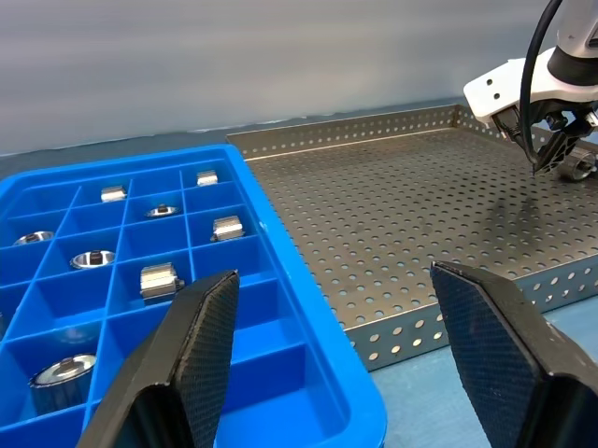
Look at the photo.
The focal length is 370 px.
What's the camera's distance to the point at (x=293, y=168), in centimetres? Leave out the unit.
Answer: 48.0
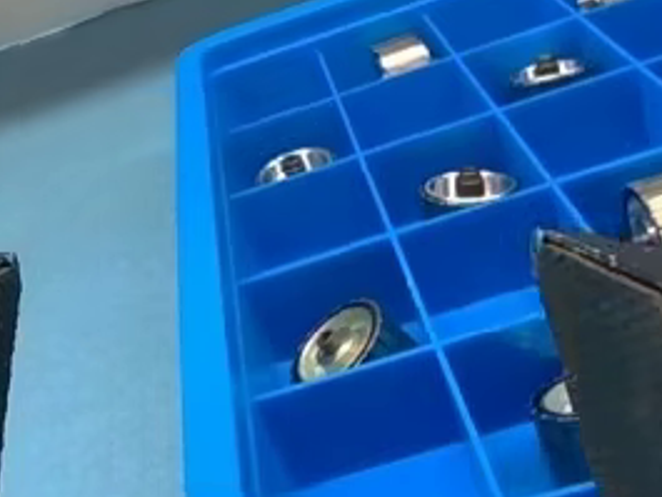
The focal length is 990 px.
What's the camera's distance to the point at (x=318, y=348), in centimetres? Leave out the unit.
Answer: 28.9
